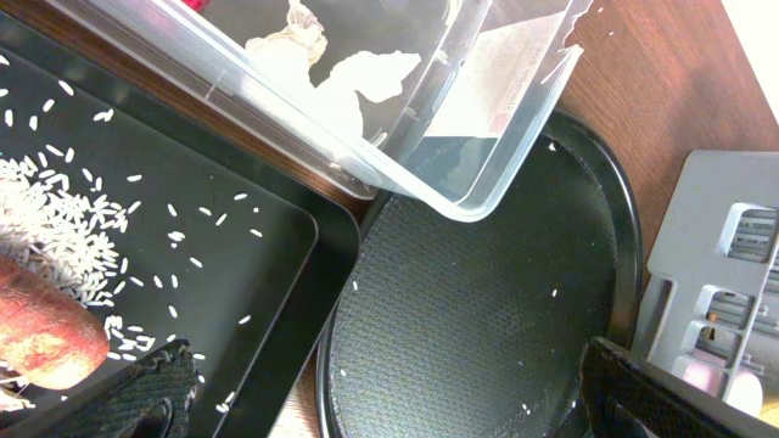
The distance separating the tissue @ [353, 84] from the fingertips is 16.6 centimetres.
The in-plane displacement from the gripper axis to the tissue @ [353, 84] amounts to 2.0 centimetres left and 4.3 centimetres up.
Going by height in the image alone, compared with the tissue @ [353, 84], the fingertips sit lower.
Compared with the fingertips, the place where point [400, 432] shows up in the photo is lower.
